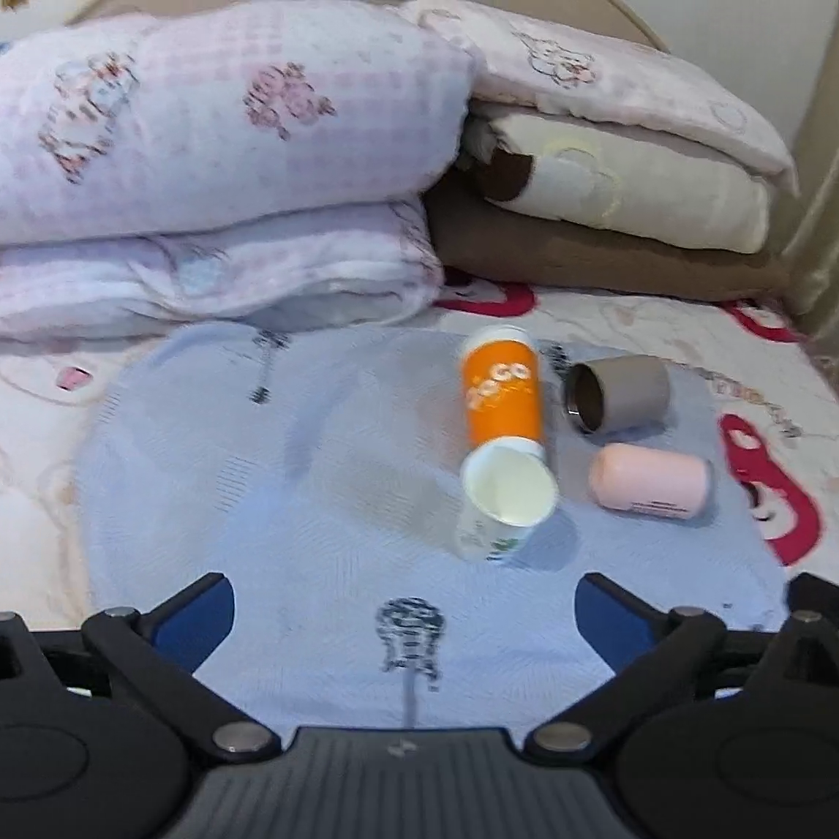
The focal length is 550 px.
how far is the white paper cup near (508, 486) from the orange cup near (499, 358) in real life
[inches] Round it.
It's about 6 in.
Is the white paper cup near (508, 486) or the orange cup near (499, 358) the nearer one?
That would be the white paper cup.
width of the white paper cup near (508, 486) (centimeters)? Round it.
About 7 cm, judging by the image.
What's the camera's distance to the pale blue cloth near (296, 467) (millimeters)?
The pale blue cloth near (296, 467) sits about 465 mm away.
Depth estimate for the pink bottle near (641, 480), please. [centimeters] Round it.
I'd say 44 cm.
